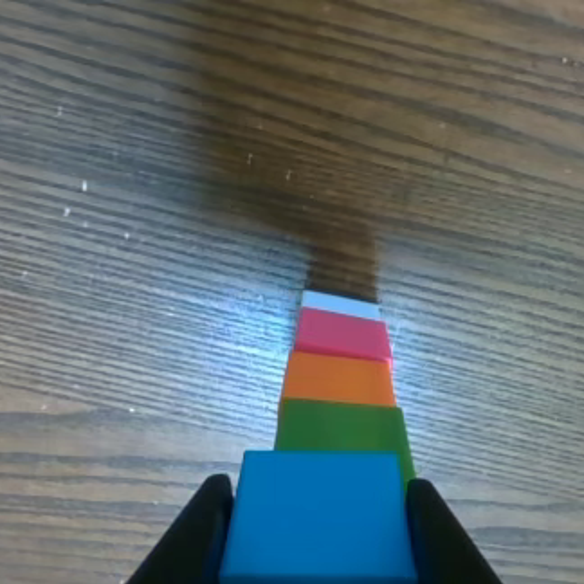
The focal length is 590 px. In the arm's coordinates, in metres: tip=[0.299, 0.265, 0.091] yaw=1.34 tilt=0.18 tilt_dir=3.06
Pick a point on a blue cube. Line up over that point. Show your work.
Blue cube: pixel (318, 530)
Spot straight below the gripper: (316, 511)
Gap right in the picture ≈ 0.001 m
Gap up in the picture ≈ 0.010 m (as if seen from straight overhead; perspective puts the point's pixel below the landing spot)
Picture right, in the arm's axes = (cos(yaw), sin(yaw)) = (cos(1.34), sin(1.34)) = (0.229, 0.973)
Picture up, in the arm's axes = (-sin(yaw), cos(yaw)) = (-0.973, 0.229)
Move = gap right × picture right + gap up × picture up = 0.001 × (0.229, 0.973) + 0.010 × (-0.973, 0.229) = (-0.010, 0.003) m
Target = tip + move = (0.299, 0.265) + (-0.010, 0.003) = (0.289, 0.268) m
Length of the move = √((-0.010)² + 0.003²) = 0.010 m
Lined up already (within 0.02 m)? 0.010 < 0.02, so yes
